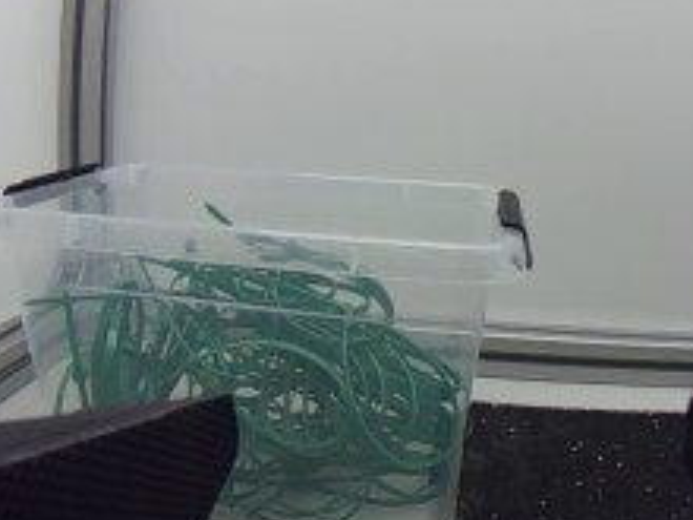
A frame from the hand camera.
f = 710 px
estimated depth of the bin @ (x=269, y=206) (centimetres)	48.9
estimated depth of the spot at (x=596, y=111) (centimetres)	57.6
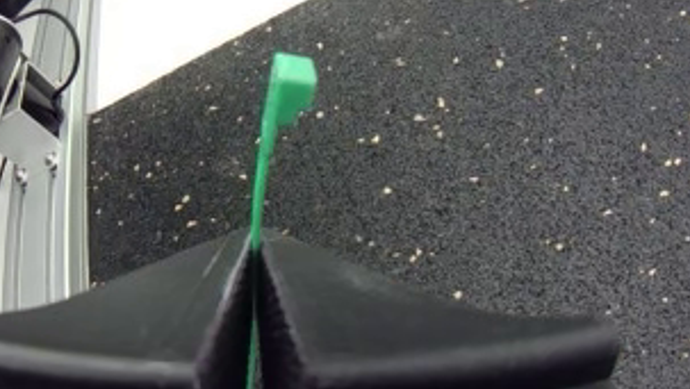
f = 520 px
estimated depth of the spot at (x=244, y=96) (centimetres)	40.0
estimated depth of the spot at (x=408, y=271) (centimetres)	29.7
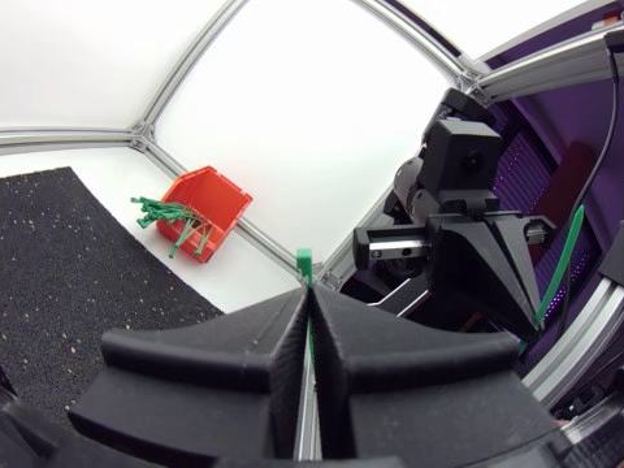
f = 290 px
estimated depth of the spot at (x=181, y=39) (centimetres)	62.6
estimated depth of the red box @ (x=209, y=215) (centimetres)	69.9
